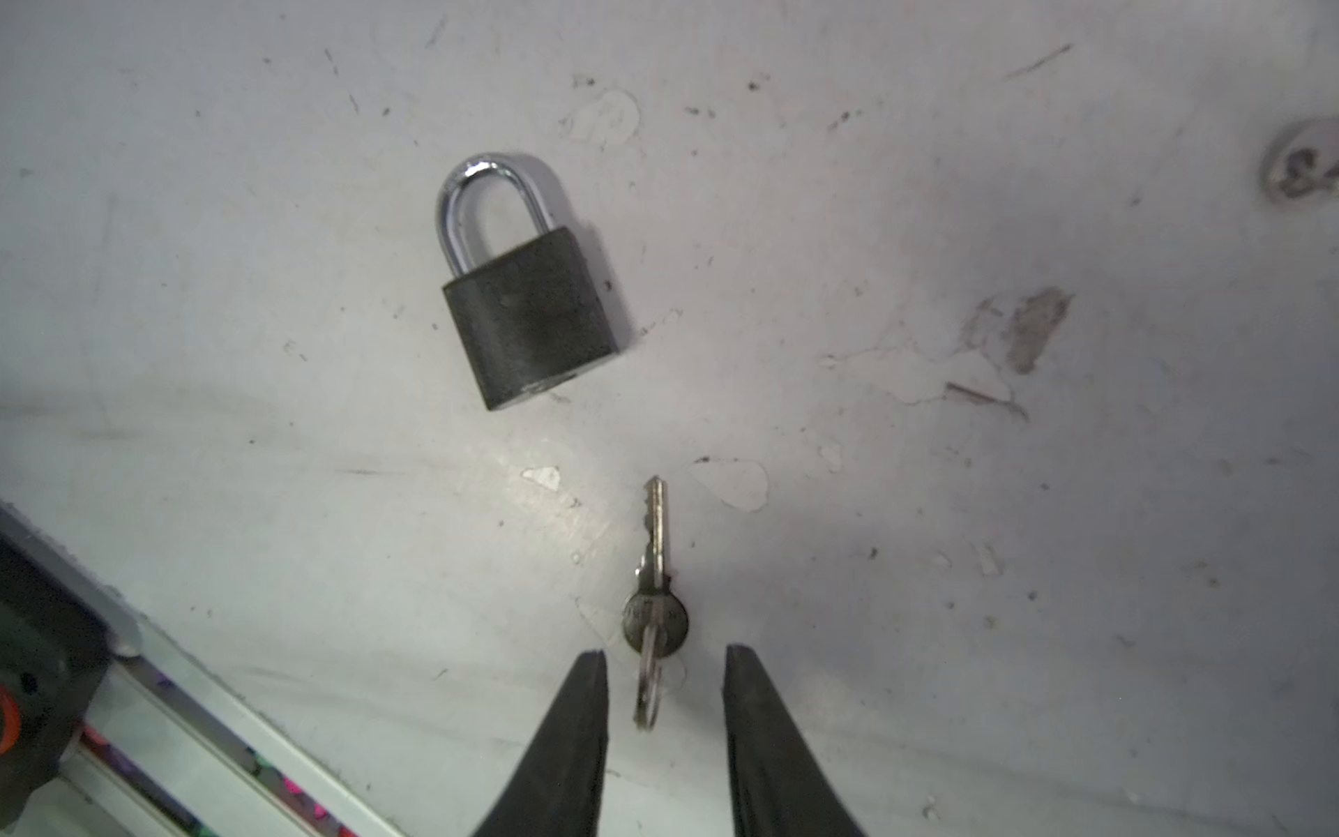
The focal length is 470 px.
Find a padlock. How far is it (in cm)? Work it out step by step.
Pixel: (523, 303)
Endpoints: (469, 159), (555, 385)
Size in the image = √((555 - 469)² + (385 - 159)²) = 242 px
True size ≈ 5.6 cm
Distance from the camera = focal length × true size / size in the image = 470 × 5.6 / 242 = 10.9 cm
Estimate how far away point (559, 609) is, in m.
0.117
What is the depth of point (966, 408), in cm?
10.2
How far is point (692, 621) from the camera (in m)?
0.113
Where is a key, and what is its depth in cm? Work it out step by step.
Pixel: (653, 612)
Endpoints: (655, 476), (655, 718)
Size in the image = 718 - 476 = 242 px
True size ≈ 5.6 cm
Distance from the camera = focal length × true size / size in the image = 470 × 5.6 / 242 = 10.9 cm
